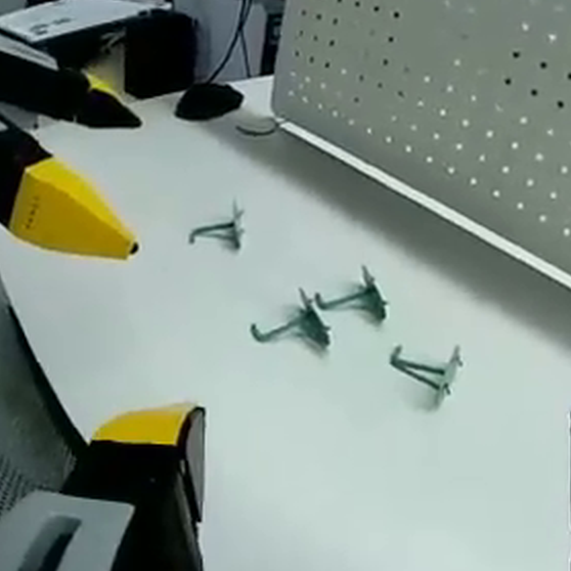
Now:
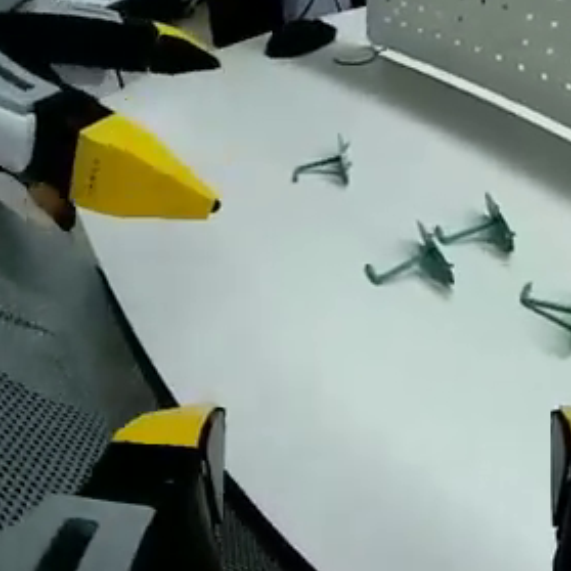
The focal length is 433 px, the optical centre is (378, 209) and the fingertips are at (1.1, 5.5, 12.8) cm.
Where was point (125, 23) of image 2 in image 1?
[61, 71]
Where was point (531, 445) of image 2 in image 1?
[397, 491]
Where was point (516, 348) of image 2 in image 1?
[384, 404]
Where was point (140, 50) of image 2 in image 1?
[72, 100]
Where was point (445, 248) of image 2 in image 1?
[323, 313]
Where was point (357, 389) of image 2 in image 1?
[240, 434]
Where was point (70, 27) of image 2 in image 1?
[15, 68]
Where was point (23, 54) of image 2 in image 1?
out of view
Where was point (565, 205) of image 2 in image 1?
[437, 278]
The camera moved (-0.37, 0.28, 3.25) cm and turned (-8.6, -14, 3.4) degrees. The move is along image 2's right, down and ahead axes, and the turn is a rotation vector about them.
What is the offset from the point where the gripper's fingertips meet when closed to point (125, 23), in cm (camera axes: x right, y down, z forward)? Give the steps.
Match in image 1: (61, 71)
Lens distortion: too large to triangulate
Depth ~ 18.3 cm
Right of the camera ~ -13.2 cm
Down from the camera ~ -9.7 cm
From the fingertips = (right, down, depth) - fingertips = (-13.2, -9.7, 18.3) - (1.1, 5.5, 12.8) = (-14.3, -15.2, 5.5) cm
Between the fingers? no
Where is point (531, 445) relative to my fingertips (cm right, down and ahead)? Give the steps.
Match in image 1: (397, 491)
Lens distortion: too large to triangulate
Depth ~ 17.3 cm
Right of the camera ~ 7.2 cm
Down from the camera ~ 11.1 cm
From the fingertips = (right, down, depth) - fingertips = (7.2, 11.1, 17.3) - (1.1, 5.5, 12.8) = (6.1, 5.6, 4.5) cm
Between the fingers? no
